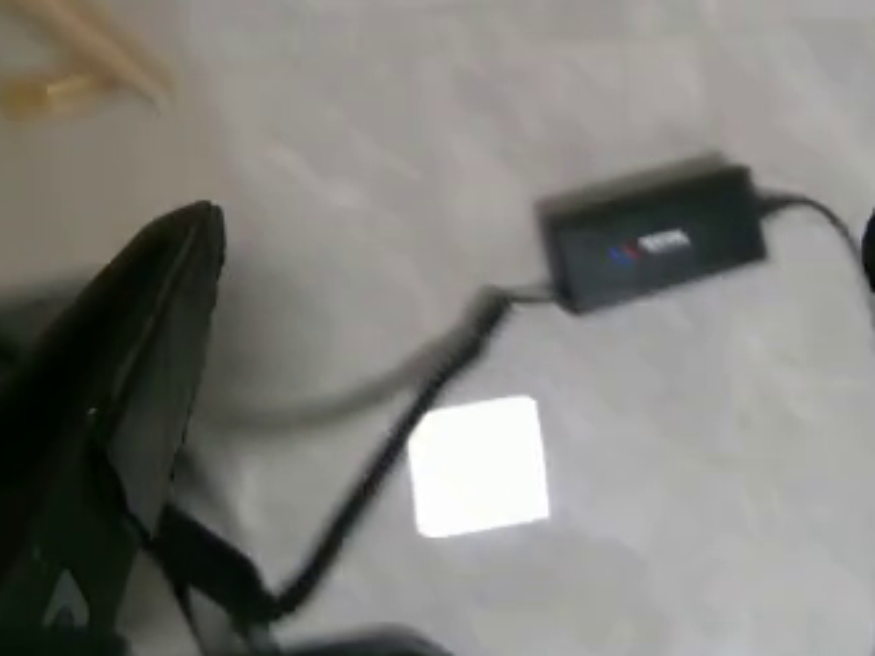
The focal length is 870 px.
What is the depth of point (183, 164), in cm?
79.5
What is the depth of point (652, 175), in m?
0.887
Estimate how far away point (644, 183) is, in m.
0.886
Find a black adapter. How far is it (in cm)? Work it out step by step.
Position in the image: (652, 230)
Edge pixels: (548, 261), (757, 203)
Size in the image = √((757 − 548)² + (261 − 203)²) = 217 px
Real size ≈ 21.5 cm
Distance from the camera = focal length × real size ÷ size in the image = 870 × 21.5 ÷ 217 = 86.2 cm
